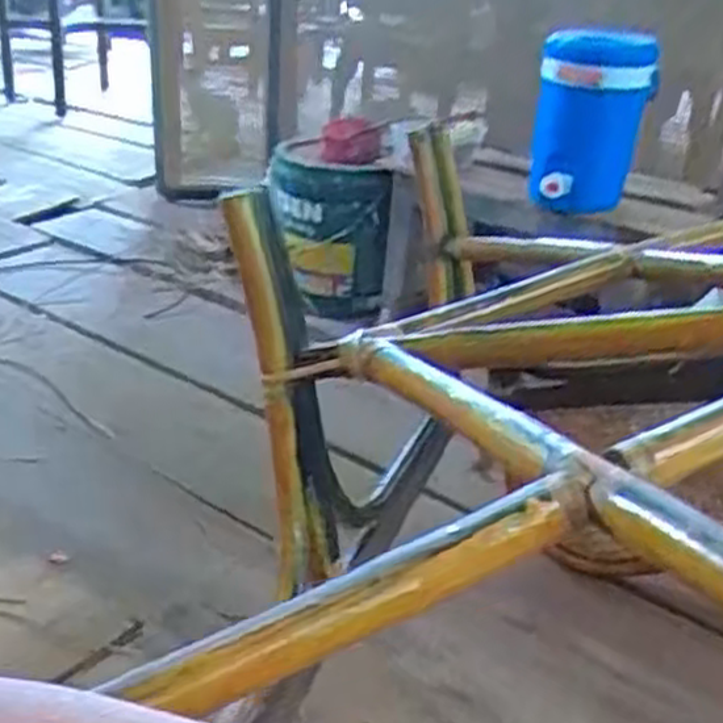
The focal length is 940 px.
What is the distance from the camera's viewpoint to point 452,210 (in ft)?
4.058

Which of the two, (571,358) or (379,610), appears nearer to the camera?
(379,610)

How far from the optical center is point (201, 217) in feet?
8.202

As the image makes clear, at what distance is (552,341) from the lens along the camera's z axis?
0.685 m

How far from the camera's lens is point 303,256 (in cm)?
204.8

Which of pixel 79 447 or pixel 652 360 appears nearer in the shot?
pixel 652 360

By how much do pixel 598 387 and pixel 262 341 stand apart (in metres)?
0.261

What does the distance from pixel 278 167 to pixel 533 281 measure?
1.413 metres

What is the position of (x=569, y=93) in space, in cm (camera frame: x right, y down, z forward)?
(33.1, -42.6, 160.2)

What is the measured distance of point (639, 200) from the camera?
5.979 feet

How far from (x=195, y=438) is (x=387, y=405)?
518 mm

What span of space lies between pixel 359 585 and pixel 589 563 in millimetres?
934

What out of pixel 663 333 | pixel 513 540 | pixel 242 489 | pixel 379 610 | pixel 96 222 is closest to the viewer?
pixel 379 610

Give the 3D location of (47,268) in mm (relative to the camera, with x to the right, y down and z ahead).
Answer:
(-772, -230, 2296)

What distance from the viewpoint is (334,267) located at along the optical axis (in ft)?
6.759

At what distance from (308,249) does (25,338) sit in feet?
2.075

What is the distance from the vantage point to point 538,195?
5.961 ft

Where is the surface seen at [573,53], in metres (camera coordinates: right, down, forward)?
(0.341, -0.497, 1.625)

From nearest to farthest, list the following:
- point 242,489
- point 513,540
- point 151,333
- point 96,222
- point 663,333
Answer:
point 513,540 < point 663,333 < point 242,489 < point 151,333 < point 96,222

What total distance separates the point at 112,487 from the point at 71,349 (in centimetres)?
47.7

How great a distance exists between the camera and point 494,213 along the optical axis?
6.123 ft

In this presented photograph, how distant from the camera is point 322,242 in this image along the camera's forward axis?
2029 millimetres
